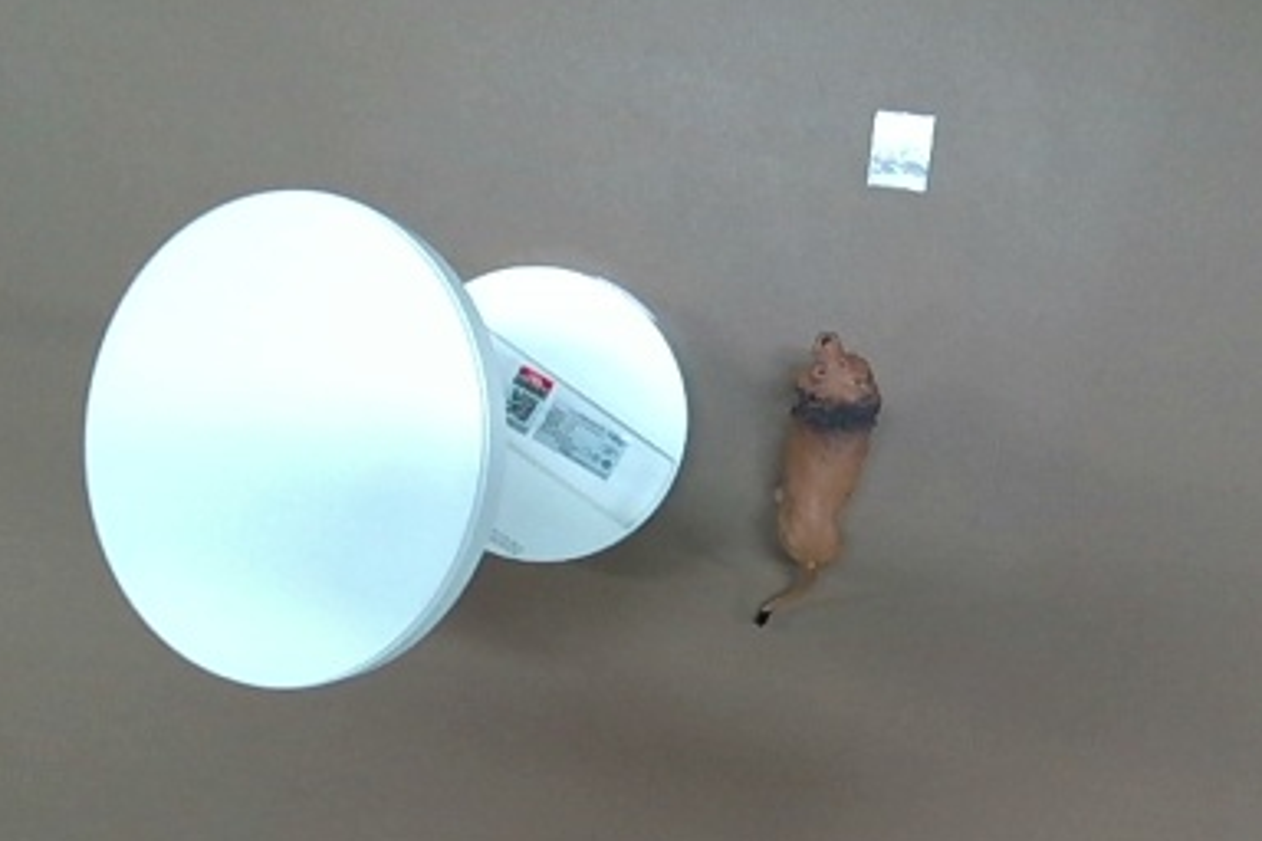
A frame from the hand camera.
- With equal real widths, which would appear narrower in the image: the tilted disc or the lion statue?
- The lion statue.
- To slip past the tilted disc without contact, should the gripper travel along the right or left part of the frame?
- Right.
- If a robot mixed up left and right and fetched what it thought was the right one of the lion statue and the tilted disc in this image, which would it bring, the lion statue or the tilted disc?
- The tilted disc.
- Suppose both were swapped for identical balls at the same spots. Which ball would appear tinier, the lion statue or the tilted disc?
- The lion statue.
